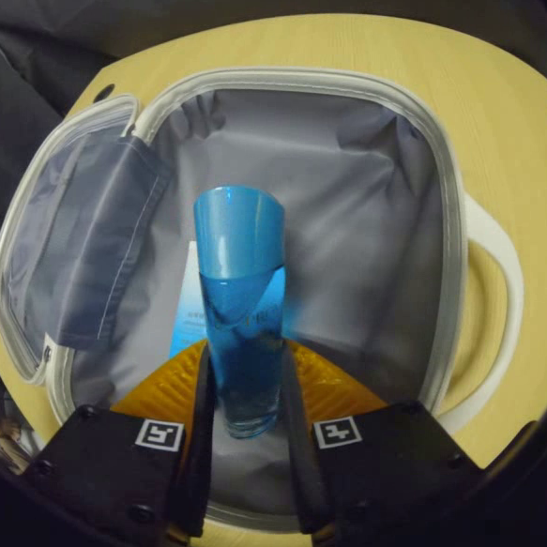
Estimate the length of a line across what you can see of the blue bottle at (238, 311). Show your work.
Physical span ≈ 3.2 cm
Endpoints: (205, 312), (281, 311)
Span in the image = √((281 − 205)² + (312 − 311)²) = 76 px
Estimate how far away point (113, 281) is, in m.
0.214
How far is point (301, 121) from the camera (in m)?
0.216
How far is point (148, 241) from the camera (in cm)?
23.9
